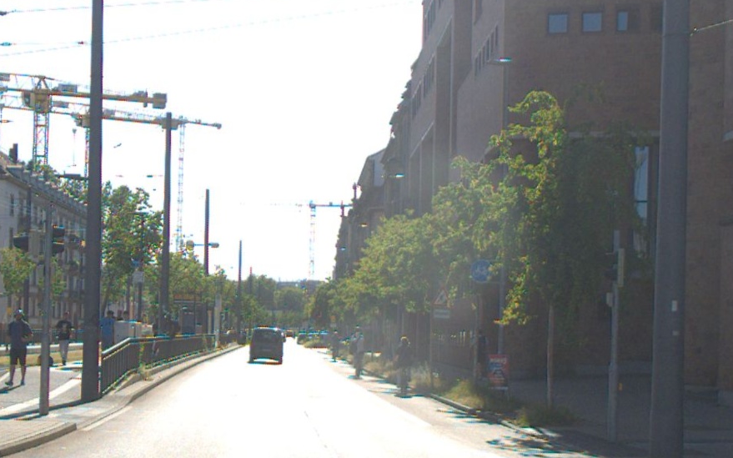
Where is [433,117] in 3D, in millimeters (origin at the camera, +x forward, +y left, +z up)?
(76245, -3654, 5876)

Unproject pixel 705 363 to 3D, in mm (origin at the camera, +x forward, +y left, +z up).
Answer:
(37565, -9164, -3512)

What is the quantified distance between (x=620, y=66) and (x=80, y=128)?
2598cm

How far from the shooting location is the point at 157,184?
54.0m

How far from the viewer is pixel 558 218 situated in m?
28.5

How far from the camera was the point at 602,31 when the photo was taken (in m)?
49.8

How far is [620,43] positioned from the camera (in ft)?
163

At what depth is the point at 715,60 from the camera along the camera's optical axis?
125ft

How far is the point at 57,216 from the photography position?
2394cm

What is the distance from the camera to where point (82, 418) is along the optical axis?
82.7 feet

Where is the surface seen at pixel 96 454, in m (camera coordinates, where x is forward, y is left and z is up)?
(17.82, 3.64, -2.90)

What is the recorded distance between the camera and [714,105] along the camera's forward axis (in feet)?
126

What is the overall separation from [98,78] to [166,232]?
82.8 ft

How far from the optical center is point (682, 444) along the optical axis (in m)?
23.9
